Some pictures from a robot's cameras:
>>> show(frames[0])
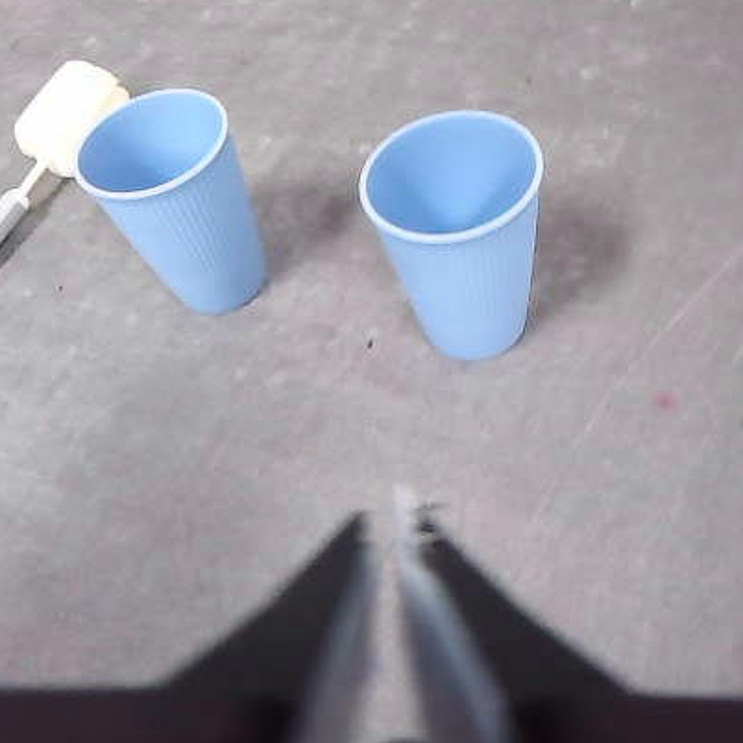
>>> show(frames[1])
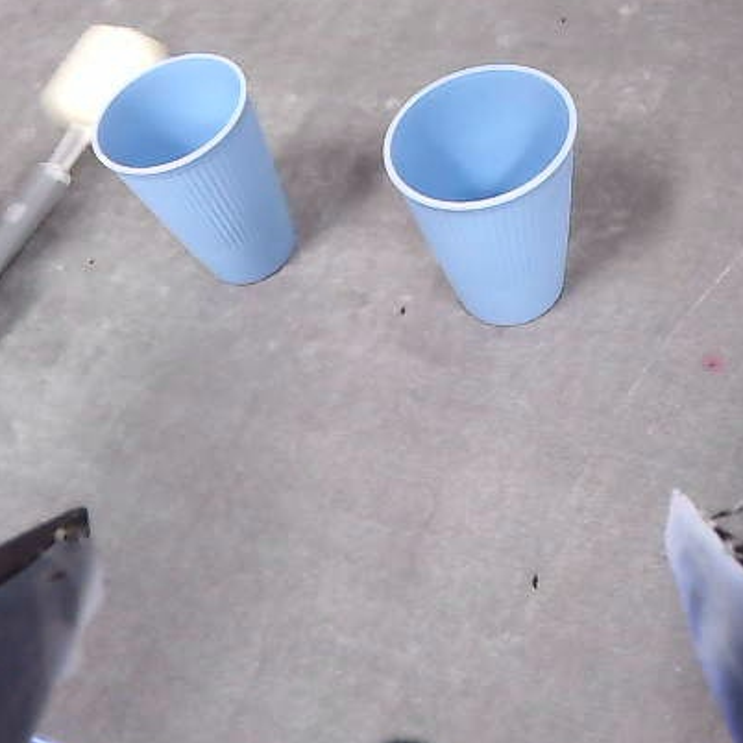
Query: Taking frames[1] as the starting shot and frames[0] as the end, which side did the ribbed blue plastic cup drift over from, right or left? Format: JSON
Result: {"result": "right"}
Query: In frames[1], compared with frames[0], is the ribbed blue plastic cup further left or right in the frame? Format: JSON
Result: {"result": "right"}
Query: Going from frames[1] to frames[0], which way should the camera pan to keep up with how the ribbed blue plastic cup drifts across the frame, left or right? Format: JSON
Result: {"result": "left"}
